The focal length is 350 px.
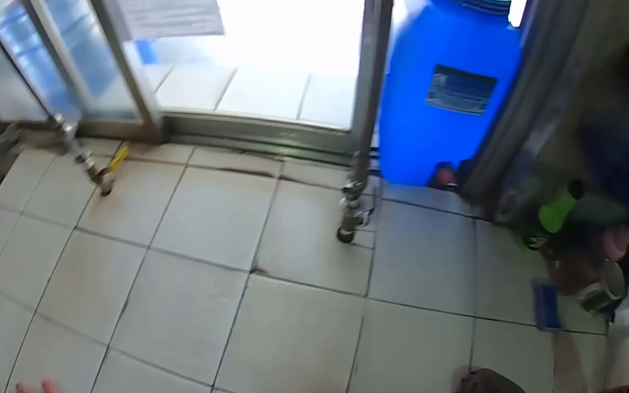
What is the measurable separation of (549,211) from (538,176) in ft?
0.227

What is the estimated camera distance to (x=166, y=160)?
71.3cm

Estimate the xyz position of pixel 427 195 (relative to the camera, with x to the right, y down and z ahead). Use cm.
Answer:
(22.4, -0.4, 66.0)

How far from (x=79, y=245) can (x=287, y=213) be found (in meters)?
0.433

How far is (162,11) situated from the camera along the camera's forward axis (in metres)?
0.501

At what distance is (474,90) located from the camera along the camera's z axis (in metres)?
0.460

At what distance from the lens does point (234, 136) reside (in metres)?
0.766

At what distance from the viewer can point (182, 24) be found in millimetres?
521

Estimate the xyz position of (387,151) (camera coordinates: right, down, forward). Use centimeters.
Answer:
(14.2, -8.6, 65.2)

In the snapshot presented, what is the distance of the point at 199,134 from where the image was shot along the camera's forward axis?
774mm

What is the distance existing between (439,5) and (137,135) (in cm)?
67.3

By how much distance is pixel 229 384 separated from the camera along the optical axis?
1.516 feet

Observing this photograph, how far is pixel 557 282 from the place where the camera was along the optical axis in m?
0.569

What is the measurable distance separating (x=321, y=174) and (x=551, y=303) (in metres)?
0.545

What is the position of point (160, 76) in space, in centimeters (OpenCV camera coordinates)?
(-92.0, -77.3, 191.6)

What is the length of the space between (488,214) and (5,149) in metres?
1.296

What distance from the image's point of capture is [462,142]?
570 millimetres

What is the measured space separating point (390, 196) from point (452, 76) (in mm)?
275
